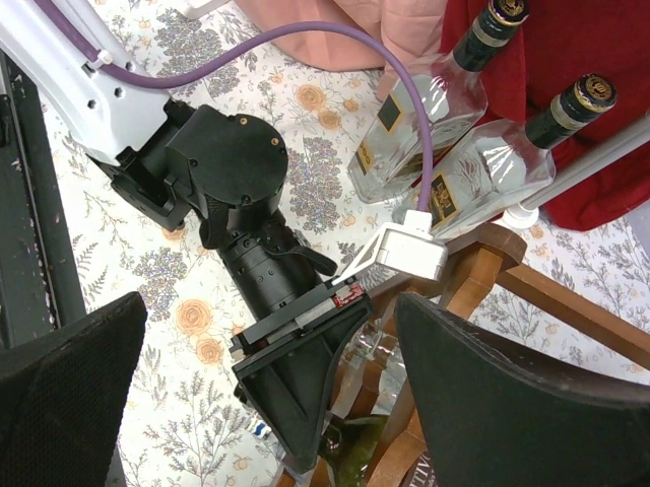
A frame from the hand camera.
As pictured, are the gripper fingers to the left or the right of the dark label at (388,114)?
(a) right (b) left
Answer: (b) left
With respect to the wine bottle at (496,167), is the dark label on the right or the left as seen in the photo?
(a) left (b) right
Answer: (a) left
